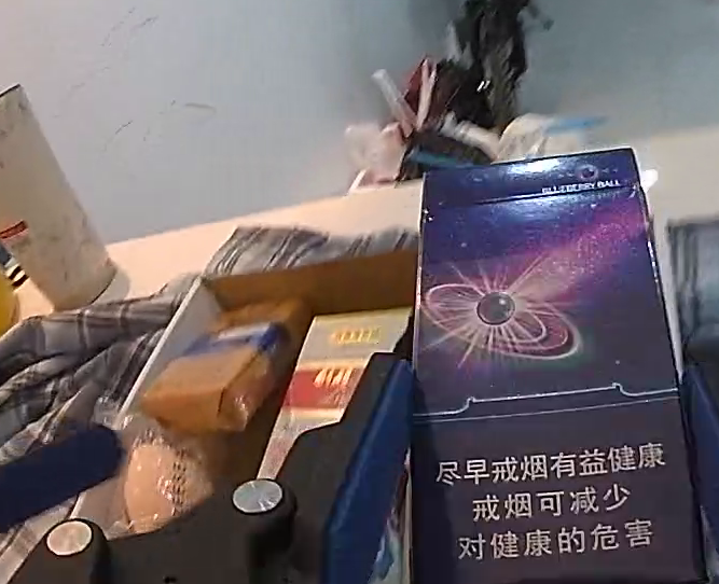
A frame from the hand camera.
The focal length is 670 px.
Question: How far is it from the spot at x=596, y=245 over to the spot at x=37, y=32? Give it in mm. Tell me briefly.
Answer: 1032mm or so.

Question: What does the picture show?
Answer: A gripper with blue-lined jaws holds a dark cigarette pack with a space design near an open box of packaged items on a table with plaid cloth.

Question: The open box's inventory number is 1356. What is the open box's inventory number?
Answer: 1356

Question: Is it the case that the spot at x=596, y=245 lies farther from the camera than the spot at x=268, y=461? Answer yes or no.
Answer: no

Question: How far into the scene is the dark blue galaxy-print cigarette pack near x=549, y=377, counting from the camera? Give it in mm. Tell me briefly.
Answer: Somewhere near 114mm.

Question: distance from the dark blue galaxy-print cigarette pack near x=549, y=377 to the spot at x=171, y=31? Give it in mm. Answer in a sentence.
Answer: They're about 1236mm apart.

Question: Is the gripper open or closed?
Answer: Partly open, around a pack

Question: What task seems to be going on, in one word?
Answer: Packing

